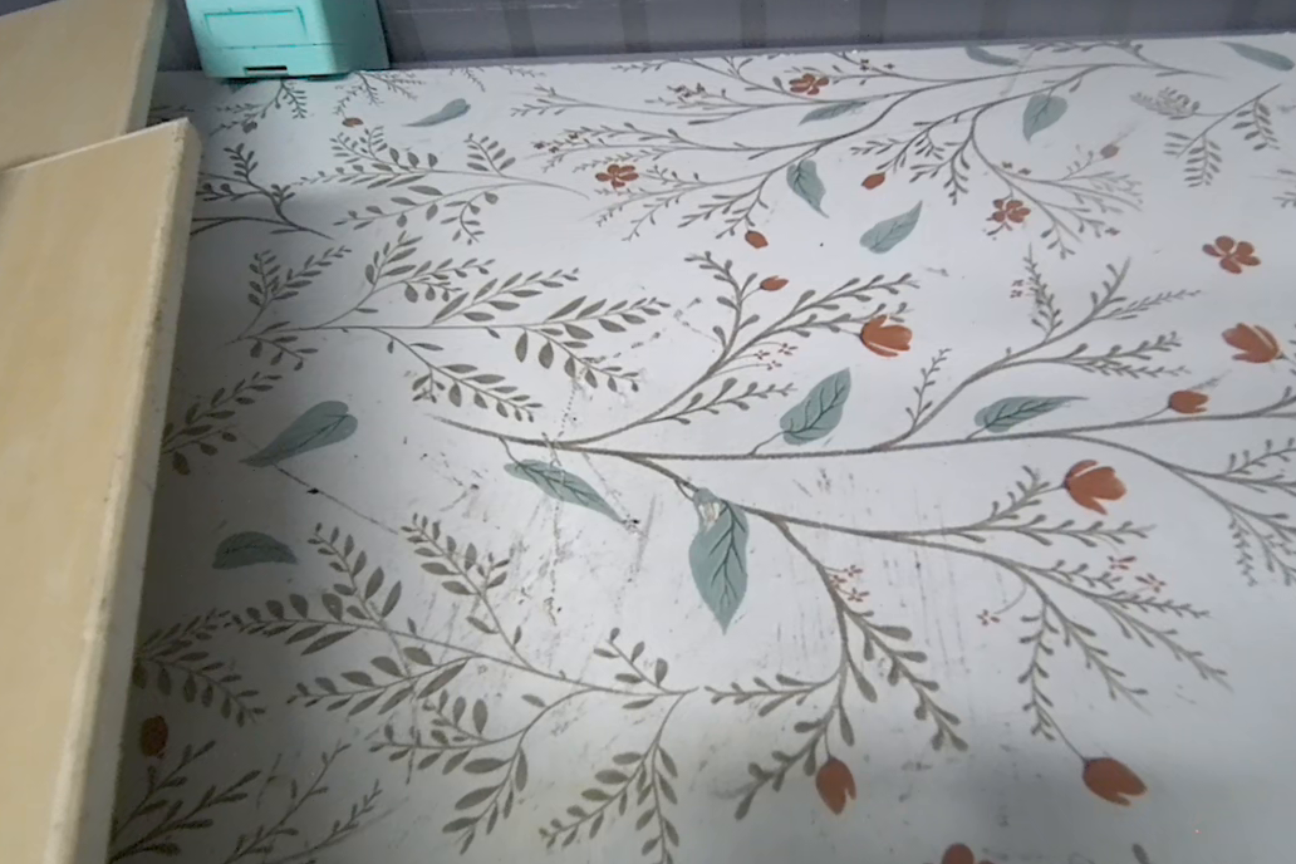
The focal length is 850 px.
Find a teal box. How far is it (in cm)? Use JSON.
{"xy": [266, 33], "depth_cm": 36.2}
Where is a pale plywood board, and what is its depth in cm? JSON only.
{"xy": [40, 75], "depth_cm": 28.7}
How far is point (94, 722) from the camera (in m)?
0.13
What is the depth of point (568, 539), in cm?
21.7
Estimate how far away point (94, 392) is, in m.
0.17
